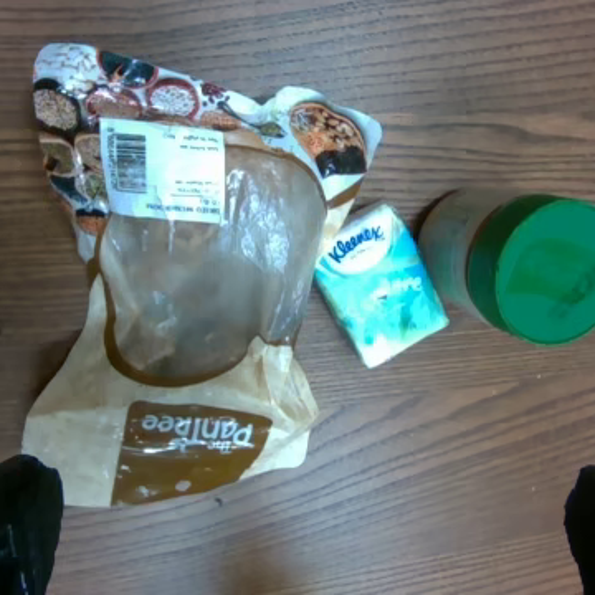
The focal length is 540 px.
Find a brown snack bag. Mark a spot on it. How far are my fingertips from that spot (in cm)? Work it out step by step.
Where the fingertips would meet: pixel (305, 488), depth ≈ 9.5 cm
Brown snack bag: pixel (205, 179), depth ≈ 22.1 cm
Ahead = object depth - fingertip depth = 22.1 - 9.5 = 12.6 cm
Right of the fingertips ≈ -4.2 cm
Down from the fingertips ≈ -8.3 cm
Distance = √(ahead² + right² + down²) = √(12.6² + (-4.2)² + (-8.3)²) = 15.7 cm
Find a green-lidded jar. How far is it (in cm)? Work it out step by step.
Location: (526, 258)
Edge pixels: (510, 332), (531, 196)
Size in pixels = √((531 - 510)² + (332 - 196)²) = 138 px
Real size ≈ 6.0 cm
Distance from the camera = focal length × real size / size in pixels = 540 × 6.0 / 138 = 23.5 cm
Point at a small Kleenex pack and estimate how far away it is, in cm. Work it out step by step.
Location: (371, 275)
Edge pixels: (345, 225), (410, 344)
Size in pixels = √((410 - 345)² + (344 - 225)²) = 136 px
Real size ≈ 7.2 cm
Distance from the camera = focal length × real size / size in pixels = 540 × 7.2 / 136 = 28.6 cm
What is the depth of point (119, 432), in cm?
25.1
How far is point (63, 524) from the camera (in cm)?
30.1
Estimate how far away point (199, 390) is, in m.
0.248
